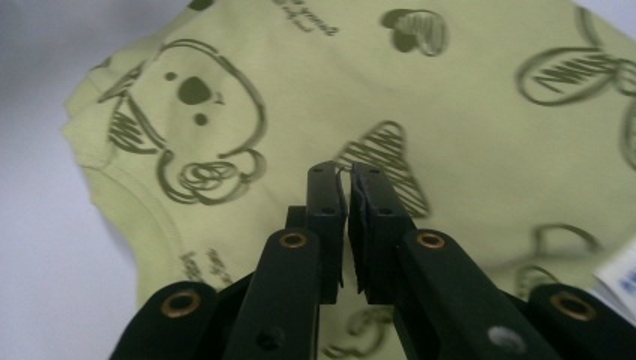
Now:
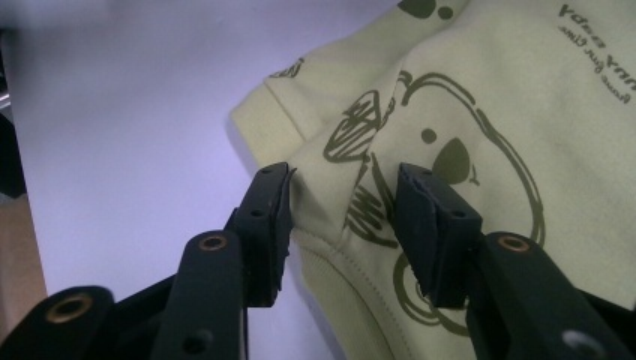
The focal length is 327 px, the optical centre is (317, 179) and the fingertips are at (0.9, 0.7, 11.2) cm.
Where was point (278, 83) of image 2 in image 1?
[95, 73]
